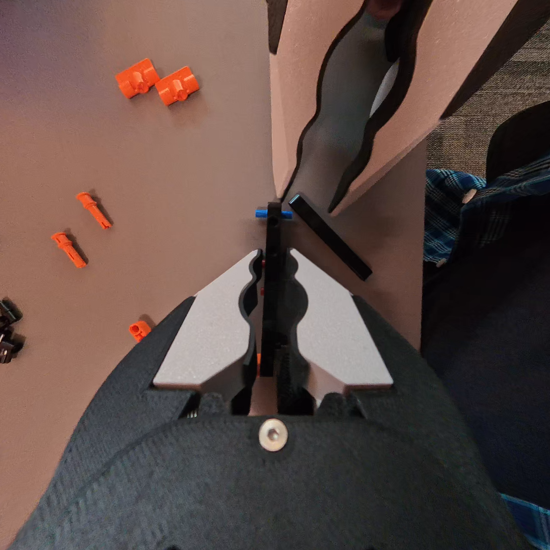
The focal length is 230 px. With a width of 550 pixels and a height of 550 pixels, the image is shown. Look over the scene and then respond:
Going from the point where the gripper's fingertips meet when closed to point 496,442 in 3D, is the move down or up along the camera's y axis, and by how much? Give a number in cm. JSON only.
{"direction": "down", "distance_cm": 9.9}

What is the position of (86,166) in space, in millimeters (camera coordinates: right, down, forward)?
(-122, -71, 150)

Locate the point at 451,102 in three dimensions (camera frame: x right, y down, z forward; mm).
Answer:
(70, -68, 91)

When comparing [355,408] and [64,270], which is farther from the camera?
[64,270]

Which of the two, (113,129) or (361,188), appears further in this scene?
(113,129)

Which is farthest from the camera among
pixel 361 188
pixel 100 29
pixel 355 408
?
pixel 100 29

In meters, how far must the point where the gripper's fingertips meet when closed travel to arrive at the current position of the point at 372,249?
0.067

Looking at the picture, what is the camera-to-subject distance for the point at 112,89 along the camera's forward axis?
0.484 feet

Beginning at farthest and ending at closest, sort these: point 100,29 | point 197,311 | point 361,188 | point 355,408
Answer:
point 100,29
point 361,188
point 197,311
point 355,408

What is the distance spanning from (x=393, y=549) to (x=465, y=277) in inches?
6.99

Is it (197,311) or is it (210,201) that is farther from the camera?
(210,201)

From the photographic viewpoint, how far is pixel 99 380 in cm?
15.8

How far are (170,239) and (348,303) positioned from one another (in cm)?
12.2

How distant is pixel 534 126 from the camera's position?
0.152 m

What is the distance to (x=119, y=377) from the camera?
6.4cm

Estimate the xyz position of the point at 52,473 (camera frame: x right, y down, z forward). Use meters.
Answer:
(-0.155, 0.138, 0.161)

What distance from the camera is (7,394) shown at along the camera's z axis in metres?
0.157

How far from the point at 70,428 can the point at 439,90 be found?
28.0 cm

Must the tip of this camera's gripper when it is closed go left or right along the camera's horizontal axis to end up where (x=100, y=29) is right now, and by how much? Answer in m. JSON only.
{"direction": "left", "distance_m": 0.109}

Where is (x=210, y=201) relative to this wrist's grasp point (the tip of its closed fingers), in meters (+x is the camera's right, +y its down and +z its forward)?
(-0.043, -0.033, 0.002)

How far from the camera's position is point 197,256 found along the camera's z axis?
155 millimetres

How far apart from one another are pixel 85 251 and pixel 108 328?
5.3 centimetres

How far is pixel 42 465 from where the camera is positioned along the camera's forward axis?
16.0 cm

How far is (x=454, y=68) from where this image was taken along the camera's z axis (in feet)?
0.276

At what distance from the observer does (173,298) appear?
0.513 ft

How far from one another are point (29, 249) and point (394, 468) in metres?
0.220

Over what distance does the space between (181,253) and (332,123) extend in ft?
0.432
